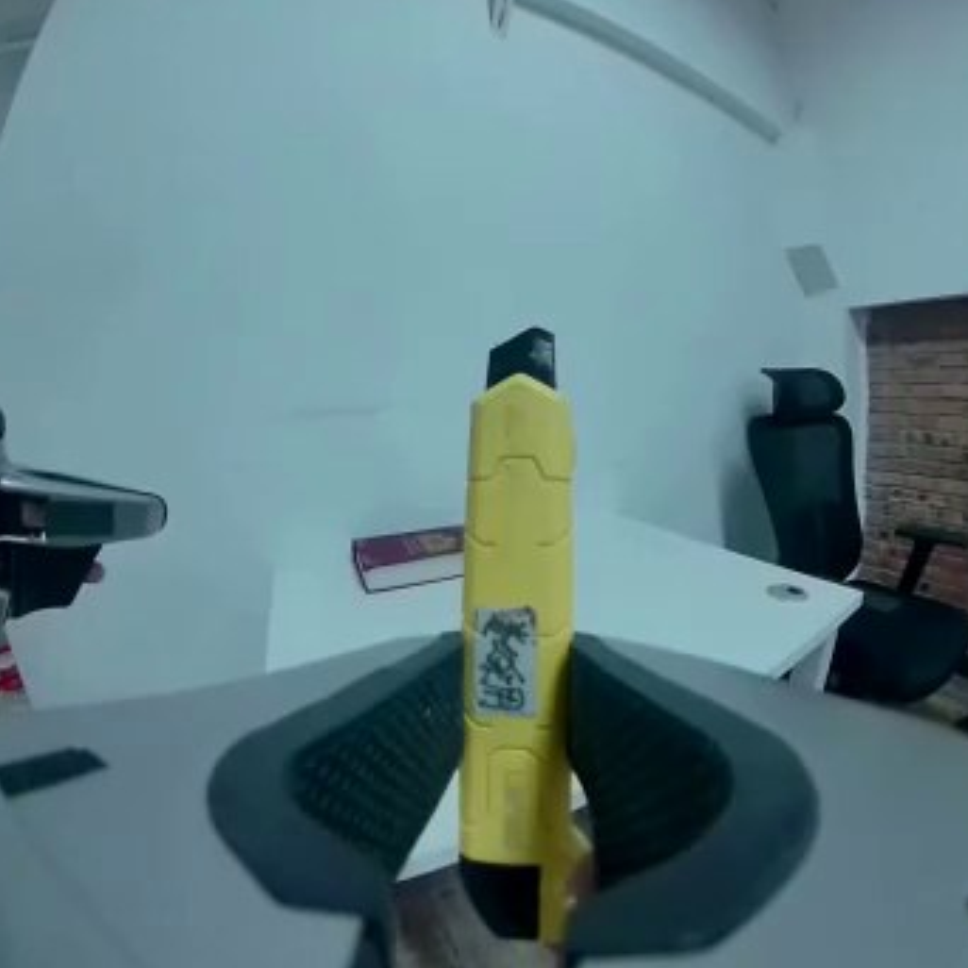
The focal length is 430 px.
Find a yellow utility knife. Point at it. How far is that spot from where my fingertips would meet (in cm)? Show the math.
Where the fingertips would meet: pixel (490, 626), depth: about 10.7 cm
Yellow utility knife: pixel (519, 491), depth: about 11.2 cm
Ahead = object depth - fingertip depth = 11.2 - 10.7 = 0.5 cm
Right of the fingertips: about 0.8 cm
Down from the fingertips: about -3.6 cm
Straight-line distance = sqrt(ahead^2 + right^2 + down^2) = sqrt(0.5^2 + 0.8^2 + (-3.6)^2) = 3.7 cm
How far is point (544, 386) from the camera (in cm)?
12.2
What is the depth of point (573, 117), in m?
0.994
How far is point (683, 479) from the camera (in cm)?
122.8
